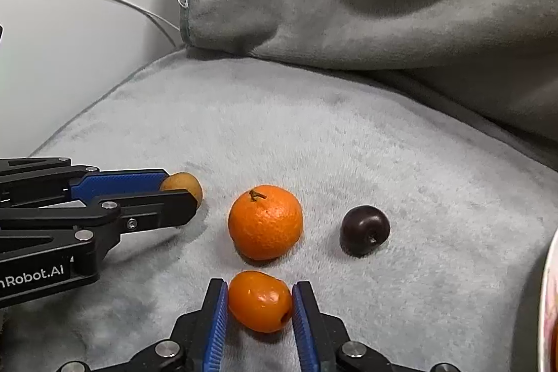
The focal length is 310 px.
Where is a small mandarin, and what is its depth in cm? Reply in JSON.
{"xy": [260, 302], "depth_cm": 12.3}
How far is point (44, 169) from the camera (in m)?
0.151
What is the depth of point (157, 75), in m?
0.306
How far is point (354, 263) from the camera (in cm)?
14.6
